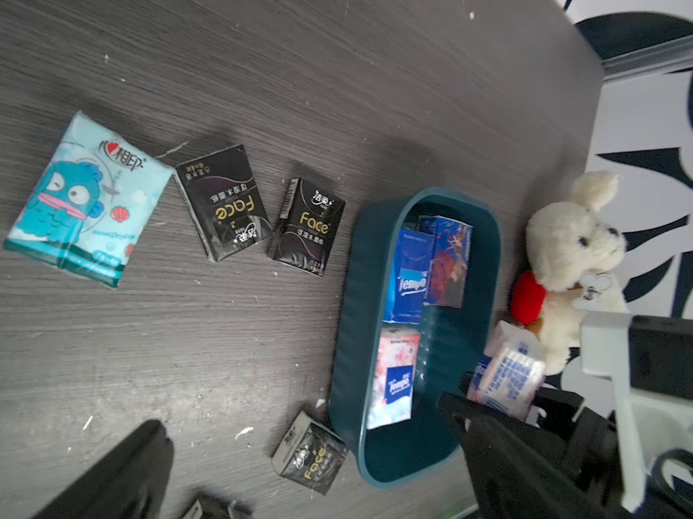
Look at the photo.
**Guess how far the spot at (66, 205) is from the lens. A rough figure will do.**
15 cm.

**Work out how far the spot at (179, 19) is from the camera's viewpoint. A rough figure will do.**
19 cm.

**nearer the camera? the spot at (628, 220) or the spot at (110, 432)**
The spot at (110, 432).

